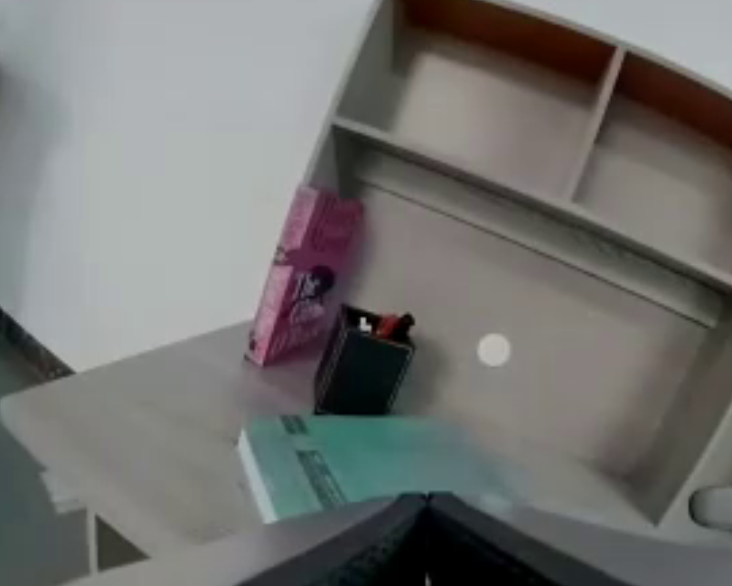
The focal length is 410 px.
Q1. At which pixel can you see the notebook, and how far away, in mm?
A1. (370, 457), 382mm

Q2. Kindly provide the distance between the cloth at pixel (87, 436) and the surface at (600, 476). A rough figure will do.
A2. no cloth in view

